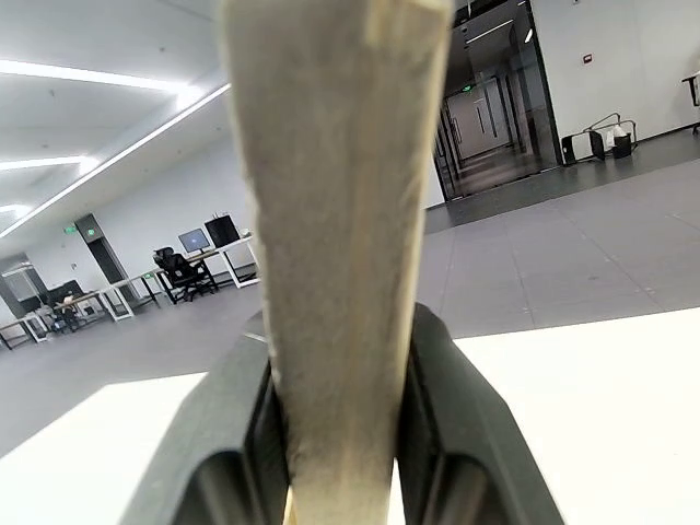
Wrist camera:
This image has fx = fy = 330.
The spot at (693,436) is how far from the camera in meters? Answer: ~0.234 metres
The spot at (417,360) is how far from the camera in meters? Answer: ~0.061 metres
The spot at (675,388) is how far from the camera in meters? Answer: ~0.273 metres
